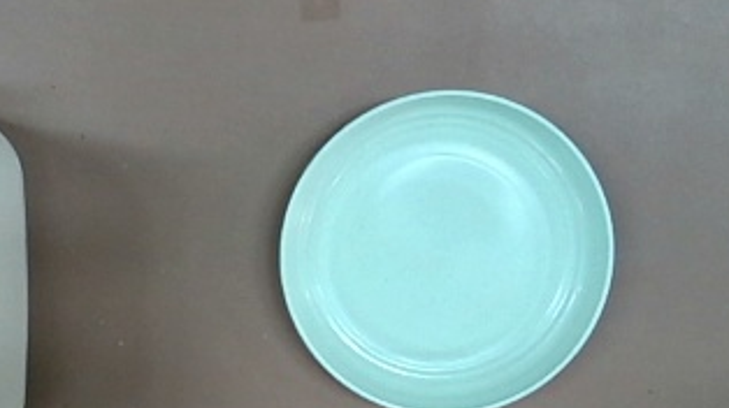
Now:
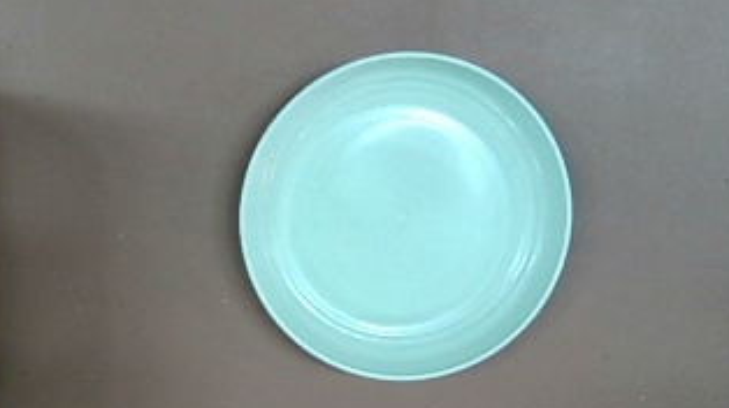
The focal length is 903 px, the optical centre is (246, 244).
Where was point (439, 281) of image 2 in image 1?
[480, 317]
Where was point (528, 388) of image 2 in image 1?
out of view
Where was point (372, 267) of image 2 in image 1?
[412, 303]
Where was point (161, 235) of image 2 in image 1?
[202, 271]
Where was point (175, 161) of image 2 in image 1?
[215, 198]
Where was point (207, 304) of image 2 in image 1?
[248, 340]
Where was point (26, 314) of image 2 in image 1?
[70, 348]
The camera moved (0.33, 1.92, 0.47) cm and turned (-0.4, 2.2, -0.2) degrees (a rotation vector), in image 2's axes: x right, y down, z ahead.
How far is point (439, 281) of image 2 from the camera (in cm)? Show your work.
In image 1: (480, 317)
Lens distortion: small
Corrected for the turn = (480, 317) rotated by (0.4, -2.2, 0.2) degrees = (443, 311)
Shift in y = 311 - 281 = 30 px
Pixels from centre = 311 - 244 = 67 px
Depth = (focal length * move down - pixels from centre * move ahead) / shift = (903 * 1.92 - 67 * 0.47) / 30 = (1733.76 - 31.49) / 30 = 1702.27 / 30 = 56.7 cm
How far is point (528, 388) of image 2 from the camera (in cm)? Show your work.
In image 1: out of view, so can't triangulate
Estimated depth ~ 57.8 cm
